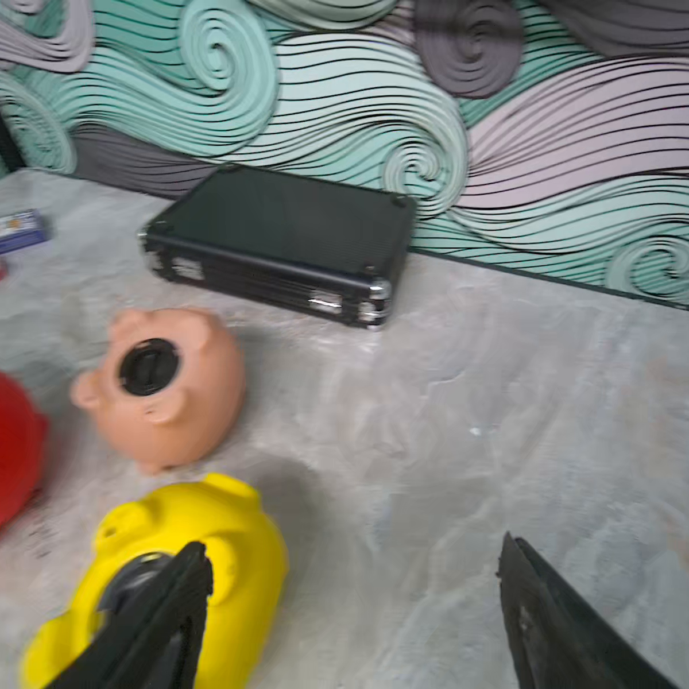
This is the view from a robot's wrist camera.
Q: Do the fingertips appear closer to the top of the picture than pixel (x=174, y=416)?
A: No.
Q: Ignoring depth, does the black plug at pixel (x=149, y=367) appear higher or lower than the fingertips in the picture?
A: Higher.
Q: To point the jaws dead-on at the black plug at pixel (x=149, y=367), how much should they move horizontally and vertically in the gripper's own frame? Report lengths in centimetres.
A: Left by 14.2 centimetres, down by 5.1 centimetres.
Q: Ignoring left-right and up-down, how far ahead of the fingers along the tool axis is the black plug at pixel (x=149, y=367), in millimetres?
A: 175 millimetres.
